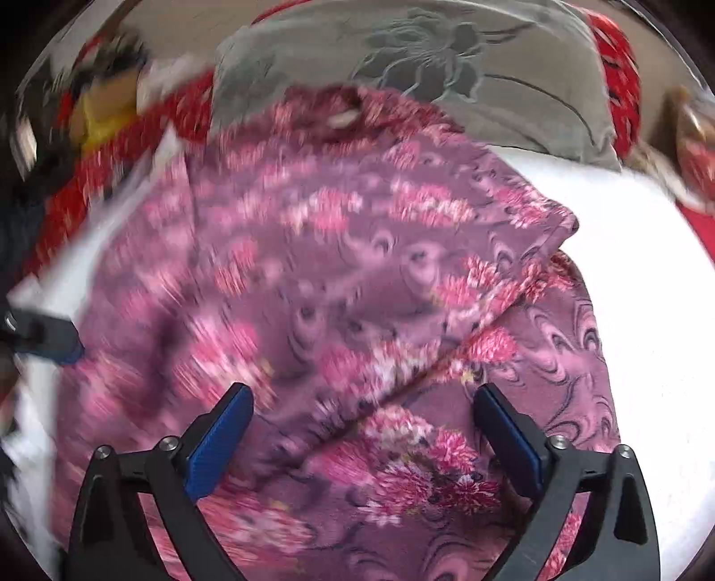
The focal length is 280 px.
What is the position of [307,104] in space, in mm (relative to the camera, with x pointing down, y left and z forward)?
(-247, 68, 267)

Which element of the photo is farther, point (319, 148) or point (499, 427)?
point (319, 148)

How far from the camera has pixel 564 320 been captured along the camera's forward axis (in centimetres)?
12.3

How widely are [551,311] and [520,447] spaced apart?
91 millimetres

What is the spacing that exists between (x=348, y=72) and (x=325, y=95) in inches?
1.88

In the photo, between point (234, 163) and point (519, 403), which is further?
point (234, 163)

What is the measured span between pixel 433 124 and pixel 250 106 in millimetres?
258

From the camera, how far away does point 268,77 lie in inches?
10.60

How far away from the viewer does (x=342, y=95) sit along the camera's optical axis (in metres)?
0.247

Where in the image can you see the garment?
[335,277]

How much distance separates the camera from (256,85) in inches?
10.98

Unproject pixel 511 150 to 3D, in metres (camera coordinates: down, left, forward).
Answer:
(-0.189, -0.182, 0.260)

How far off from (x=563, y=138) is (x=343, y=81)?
28.6 cm

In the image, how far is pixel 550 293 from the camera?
0.135m

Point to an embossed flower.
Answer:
[447,67]

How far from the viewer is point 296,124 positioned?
0.273 m

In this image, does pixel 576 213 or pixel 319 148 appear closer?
pixel 576 213

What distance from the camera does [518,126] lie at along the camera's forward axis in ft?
0.778

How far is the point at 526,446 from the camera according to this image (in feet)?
0.219
